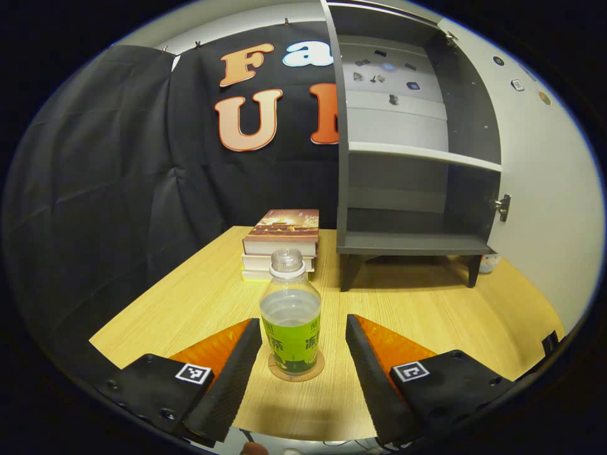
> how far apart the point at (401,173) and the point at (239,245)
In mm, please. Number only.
607
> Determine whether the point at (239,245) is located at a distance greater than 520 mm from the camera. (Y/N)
Y.
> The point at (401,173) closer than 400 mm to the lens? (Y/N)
N.
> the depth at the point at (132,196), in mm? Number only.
613
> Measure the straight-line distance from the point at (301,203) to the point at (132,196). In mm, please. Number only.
738
